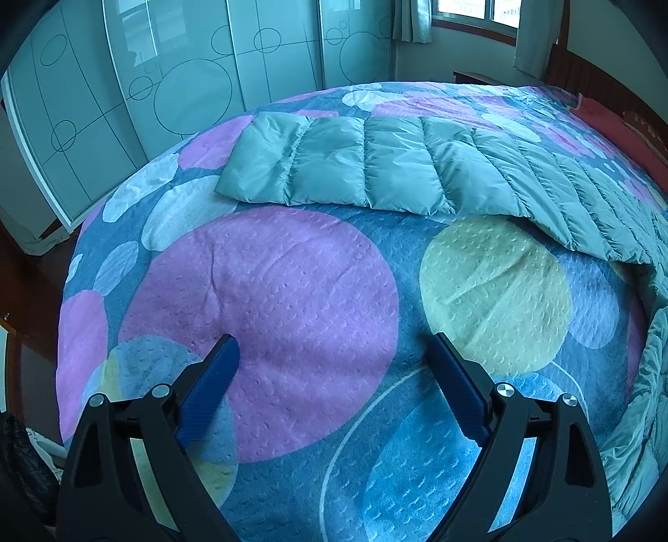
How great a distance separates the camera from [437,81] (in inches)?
61.94

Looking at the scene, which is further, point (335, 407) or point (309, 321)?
point (309, 321)

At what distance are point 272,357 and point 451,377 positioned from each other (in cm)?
7.4

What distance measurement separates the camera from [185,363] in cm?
10.1

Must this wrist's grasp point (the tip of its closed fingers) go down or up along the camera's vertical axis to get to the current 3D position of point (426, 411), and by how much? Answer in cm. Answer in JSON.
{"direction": "down", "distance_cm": 2.3}

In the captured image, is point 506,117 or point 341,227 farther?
point 506,117

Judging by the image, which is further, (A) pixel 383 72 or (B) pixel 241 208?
(A) pixel 383 72

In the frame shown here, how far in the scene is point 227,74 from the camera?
1.13 meters

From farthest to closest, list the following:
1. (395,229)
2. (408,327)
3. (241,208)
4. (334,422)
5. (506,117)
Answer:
(506,117)
(241,208)
(395,229)
(408,327)
(334,422)

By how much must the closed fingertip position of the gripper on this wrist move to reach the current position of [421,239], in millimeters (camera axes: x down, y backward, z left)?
(-52, -11, -50)

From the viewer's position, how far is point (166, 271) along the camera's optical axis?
13.6 cm

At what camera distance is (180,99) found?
105.4 cm

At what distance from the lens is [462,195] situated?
0.14 m

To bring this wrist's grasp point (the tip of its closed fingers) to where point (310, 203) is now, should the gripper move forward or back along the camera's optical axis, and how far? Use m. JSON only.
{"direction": "forward", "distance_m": 0.027}

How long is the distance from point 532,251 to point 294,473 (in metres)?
0.18

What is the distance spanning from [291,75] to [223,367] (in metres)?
1.93

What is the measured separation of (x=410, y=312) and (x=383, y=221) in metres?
0.06

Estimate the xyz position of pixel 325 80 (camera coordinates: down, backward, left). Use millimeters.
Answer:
(-1414, -1550, 73)

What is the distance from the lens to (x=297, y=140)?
7.52 inches

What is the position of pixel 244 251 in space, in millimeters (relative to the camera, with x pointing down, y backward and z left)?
(-11, -142, 52)

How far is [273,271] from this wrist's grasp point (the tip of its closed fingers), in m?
0.05

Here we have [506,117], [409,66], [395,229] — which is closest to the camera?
[395,229]

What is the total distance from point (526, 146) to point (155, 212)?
1.185 feet

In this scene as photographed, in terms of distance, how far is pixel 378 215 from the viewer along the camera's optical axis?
15.3cm

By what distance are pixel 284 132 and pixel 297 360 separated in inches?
7.10

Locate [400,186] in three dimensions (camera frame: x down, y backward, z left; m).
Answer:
(-0.051, -0.149, -0.040)

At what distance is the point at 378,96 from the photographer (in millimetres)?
293
